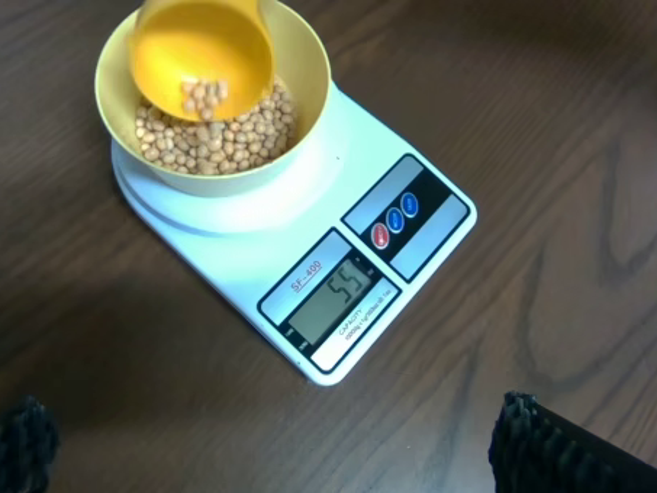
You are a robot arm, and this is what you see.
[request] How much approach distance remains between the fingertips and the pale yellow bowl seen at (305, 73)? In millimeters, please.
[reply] 211 millimeters
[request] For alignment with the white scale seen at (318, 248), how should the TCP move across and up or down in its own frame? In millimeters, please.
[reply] right: 24 millimeters, down: 42 millimeters
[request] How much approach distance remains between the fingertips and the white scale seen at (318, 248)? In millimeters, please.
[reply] 179 millimeters
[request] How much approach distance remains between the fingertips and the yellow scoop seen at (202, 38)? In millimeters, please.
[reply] 174 millimeters
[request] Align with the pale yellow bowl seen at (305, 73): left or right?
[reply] right
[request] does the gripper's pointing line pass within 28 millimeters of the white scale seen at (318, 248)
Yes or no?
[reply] no
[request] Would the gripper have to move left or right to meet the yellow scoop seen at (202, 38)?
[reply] left
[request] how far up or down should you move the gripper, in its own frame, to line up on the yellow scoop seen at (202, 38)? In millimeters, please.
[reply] up: 69 millimeters
